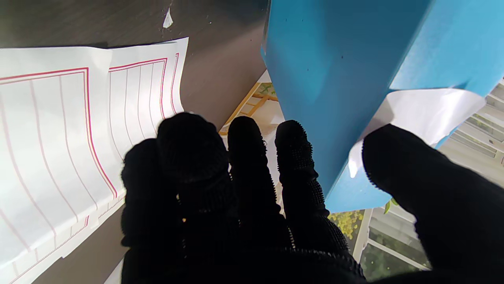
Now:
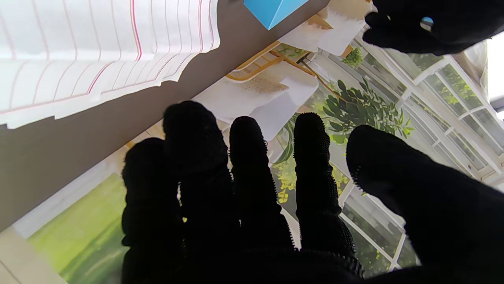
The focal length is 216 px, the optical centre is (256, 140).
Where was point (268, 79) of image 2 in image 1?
[258, 122]
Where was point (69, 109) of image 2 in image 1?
[74, 245]
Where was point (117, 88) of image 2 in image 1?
[112, 205]
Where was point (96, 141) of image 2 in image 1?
[110, 247]
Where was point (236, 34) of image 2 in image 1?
[211, 103]
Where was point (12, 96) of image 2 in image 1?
[16, 269]
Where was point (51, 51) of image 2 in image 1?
[30, 244]
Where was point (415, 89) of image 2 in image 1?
hidden
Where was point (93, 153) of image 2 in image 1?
[111, 256]
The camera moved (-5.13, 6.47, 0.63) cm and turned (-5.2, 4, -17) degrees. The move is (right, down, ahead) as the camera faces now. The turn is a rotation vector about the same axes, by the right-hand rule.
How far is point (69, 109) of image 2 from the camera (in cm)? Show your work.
In image 1: (74, 245)
Lens distortion: small
Corrected for the turn = (74, 245) rotated by (5.2, -4, 17) degrees = (31, 167)
Disparity in y = 167 - 109 = 58 px
Pixels from centre = 167 - 140 = 27 px
Depth = (focal length × move down - pixels from centre × move ahead) / disparity = (216 × 6.47 - 27 × 0.63) / 58 = (1397.52 - 17.01) / 58 = 1380.51 / 58 = 23.8 cm
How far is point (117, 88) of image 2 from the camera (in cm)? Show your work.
In image 1: (112, 205)
Lens distortion: small
Corrected for the turn = (112, 205) rotated by (5.2, -4, 17) degrees = (81, 139)
Disparity in y = 139 - 88 = 51 px
Pixels from centre = 139 - 140 = -1 px
Depth = (focal length × move down - pixels from centre × move ahead) / disparity = (216 × 6.47 - (-1) × 0.63) / 51 = (1397.52 - (-0.63)) / 51 = 1398.15 / 51 = 27.4 cm
